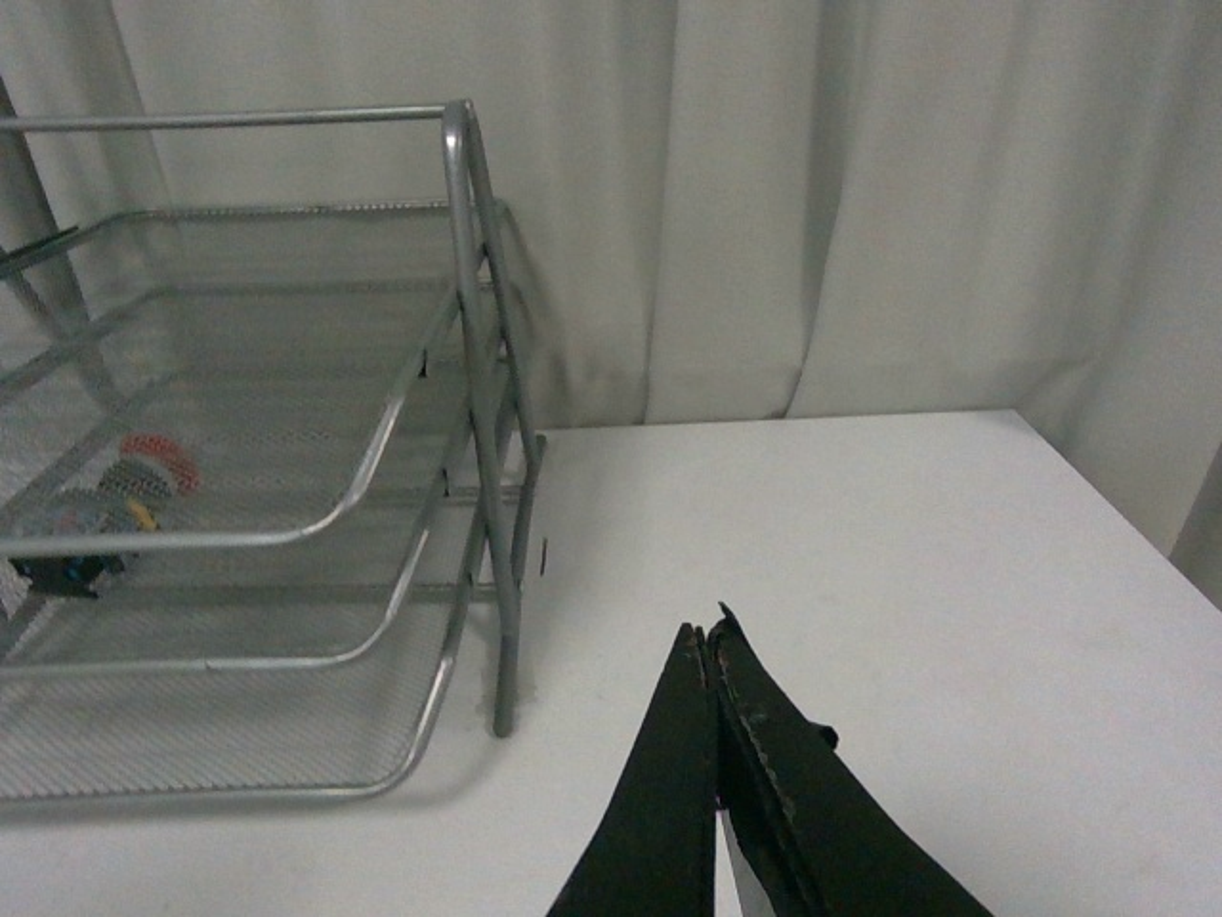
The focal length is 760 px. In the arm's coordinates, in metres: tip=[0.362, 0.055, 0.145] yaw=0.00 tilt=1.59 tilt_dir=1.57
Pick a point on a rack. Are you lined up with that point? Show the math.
Rack: pixel (298, 495)
Spot straight below the gripper: below the image
Error right in the image: about -0.127 m
Error up in the image: about 0.162 m
Image right, in the arm's axes = (cos(yaw), sin(yaw)) = (cos(0.00), sin(0.00)) = (1.000, 0.000)
Image up, in the arm's axes = (-sin(yaw), cos(yaw)) = (0.000, 1.000)
Move = error right * image right + error up * image up = -0.127 * (1.000, 0.000) + 0.162 * (0.000, 1.000) = (-0.127, 0.162) m
Goal = tip + move = (0.362, 0.055) + (-0.127, 0.162) = (0.235, 0.217) m
Distance to move = sqrt((-0.127)^2 + 0.162^2) = 0.206 m
Lined up (within 0.02 m)? 0.206 >= 0.02, so no
